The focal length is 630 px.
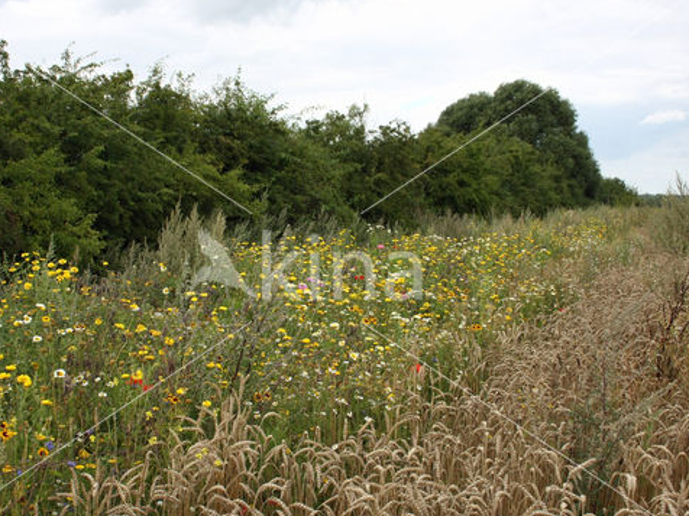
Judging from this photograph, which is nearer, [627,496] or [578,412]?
[627,496]

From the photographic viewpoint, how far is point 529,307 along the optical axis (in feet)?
22.7

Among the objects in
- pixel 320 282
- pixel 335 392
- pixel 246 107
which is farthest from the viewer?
pixel 246 107

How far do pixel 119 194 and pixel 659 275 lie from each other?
6.79 m

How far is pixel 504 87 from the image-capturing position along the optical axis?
37.4 meters

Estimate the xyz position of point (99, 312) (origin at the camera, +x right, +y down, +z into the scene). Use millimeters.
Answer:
(-1847, 414, 4618)

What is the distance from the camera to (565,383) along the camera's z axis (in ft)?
13.6

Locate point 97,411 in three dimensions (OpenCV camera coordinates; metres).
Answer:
(-1.28, 0.80, 3.17)

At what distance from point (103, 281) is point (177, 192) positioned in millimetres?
3204

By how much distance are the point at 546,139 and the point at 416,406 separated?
3527cm

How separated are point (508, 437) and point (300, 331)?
2.35 m

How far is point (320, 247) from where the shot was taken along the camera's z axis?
863 cm

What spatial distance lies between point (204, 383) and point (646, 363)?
3332mm

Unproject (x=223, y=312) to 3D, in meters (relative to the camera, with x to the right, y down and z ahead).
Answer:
(-1.11, 0.50, 5.70)

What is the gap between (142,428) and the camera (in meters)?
3.11

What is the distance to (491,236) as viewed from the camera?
1126cm

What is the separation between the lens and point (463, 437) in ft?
11.5

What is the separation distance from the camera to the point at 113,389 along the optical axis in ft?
11.2

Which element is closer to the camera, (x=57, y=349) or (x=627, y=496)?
(x=627, y=496)

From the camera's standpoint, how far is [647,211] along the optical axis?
19.1 meters

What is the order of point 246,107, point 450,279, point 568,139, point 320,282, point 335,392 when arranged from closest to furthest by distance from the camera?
point 335,392 → point 320,282 → point 450,279 → point 246,107 → point 568,139

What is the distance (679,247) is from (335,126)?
25.2 feet

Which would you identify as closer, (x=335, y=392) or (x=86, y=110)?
(x=335, y=392)
